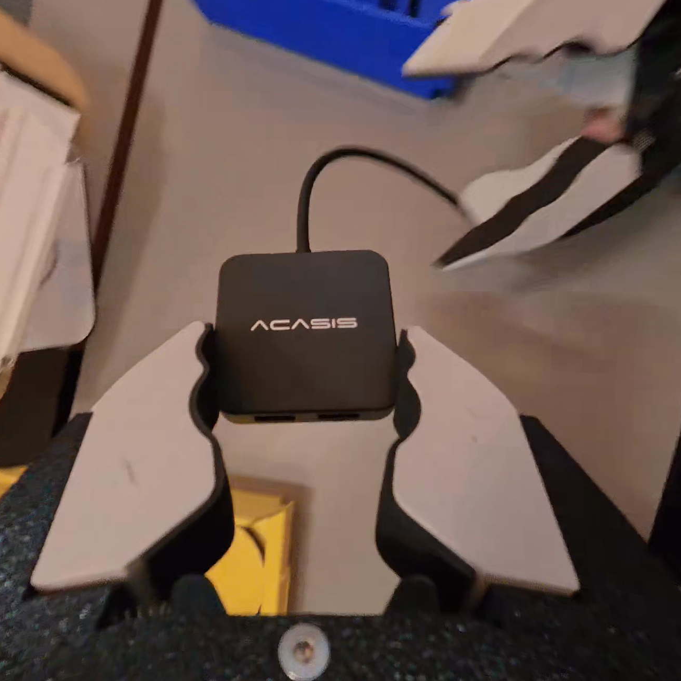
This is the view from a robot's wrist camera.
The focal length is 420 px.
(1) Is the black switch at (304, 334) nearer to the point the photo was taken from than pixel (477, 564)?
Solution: no
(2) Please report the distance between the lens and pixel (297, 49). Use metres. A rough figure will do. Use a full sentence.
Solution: Pixel (297, 49) sits 0.44 metres from the camera.
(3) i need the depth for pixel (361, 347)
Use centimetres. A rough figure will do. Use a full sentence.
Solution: Pixel (361, 347) is at a depth of 13 centimetres.
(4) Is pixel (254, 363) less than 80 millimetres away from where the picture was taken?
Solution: no
